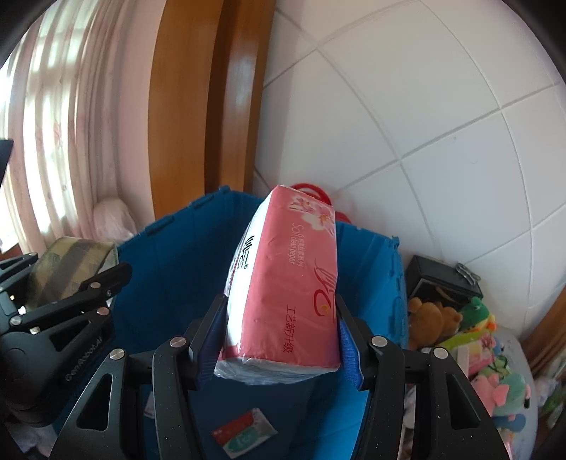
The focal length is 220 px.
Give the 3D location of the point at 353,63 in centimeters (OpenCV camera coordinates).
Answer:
(19.8, -47.6, 42.2)

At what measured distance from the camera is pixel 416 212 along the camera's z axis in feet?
1.80

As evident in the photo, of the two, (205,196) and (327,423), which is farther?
(205,196)

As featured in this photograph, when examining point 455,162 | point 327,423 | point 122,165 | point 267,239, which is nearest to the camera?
point 267,239

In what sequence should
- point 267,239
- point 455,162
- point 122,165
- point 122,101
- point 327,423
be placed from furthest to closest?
point 122,165 → point 122,101 → point 455,162 → point 327,423 → point 267,239

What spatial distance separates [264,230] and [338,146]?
0.54 m

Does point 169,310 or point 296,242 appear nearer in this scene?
point 296,242

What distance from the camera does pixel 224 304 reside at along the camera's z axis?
0.10 m

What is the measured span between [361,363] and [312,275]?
49 mm

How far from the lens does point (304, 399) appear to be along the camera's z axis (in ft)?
1.19

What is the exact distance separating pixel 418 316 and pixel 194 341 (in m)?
0.56

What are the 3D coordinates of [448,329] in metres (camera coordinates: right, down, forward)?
(0.447, 0.237, 0.416)

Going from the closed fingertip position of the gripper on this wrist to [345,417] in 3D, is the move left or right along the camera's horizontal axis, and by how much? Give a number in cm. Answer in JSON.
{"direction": "right", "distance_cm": 7.3}

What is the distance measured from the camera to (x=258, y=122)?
0.56 m

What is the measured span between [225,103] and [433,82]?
0.59m

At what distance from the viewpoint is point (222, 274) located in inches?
20.60

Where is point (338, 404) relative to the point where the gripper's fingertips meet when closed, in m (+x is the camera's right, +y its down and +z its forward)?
(0.076, 0.183, 0.093)

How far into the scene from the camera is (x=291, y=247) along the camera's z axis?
109 mm

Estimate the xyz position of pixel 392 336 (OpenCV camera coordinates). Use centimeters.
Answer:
(12.1, 10.5, 19.8)

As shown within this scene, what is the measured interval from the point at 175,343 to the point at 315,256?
0.255 ft

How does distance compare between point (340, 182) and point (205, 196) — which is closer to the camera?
point (205, 196)

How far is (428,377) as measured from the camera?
1.95 inches

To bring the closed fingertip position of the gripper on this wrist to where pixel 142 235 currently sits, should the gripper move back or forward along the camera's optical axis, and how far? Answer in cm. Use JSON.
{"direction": "forward", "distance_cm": 15.6}

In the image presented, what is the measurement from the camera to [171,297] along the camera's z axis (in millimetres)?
369

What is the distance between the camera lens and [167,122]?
0.56 meters

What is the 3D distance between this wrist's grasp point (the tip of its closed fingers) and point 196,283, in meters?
0.36
